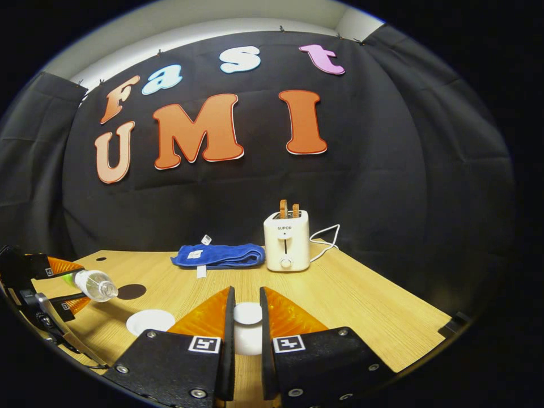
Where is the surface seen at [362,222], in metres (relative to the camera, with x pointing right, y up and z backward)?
(0.347, -0.078, -0.630)

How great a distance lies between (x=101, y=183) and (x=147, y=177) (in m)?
0.317

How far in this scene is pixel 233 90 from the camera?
58.5 centimetres

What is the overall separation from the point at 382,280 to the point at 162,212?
2.581ft

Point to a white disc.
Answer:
[150, 321]

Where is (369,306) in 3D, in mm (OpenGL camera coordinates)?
(192, -209, -250)

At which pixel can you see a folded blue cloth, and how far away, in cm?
(219, 255), 54.6 cm

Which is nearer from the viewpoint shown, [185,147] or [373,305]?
[373,305]

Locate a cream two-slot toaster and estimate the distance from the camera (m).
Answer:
(285,241), 0.441 m

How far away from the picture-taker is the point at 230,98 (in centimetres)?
58.8

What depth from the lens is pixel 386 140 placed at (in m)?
0.554

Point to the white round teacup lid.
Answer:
(247, 313)

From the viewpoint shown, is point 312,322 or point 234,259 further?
point 234,259

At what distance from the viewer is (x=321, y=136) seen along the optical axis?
23.44 inches

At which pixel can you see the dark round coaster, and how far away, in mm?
(131, 291), 317 mm

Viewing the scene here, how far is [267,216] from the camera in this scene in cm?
66.2

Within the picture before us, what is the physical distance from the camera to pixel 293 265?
44.4 cm

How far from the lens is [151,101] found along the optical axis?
0.582 m

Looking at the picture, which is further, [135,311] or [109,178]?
[109,178]

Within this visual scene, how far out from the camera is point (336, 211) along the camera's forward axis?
0.654 metres

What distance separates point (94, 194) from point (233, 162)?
2.502 feet

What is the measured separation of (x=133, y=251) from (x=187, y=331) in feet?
2.790

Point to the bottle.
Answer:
(94, 284)
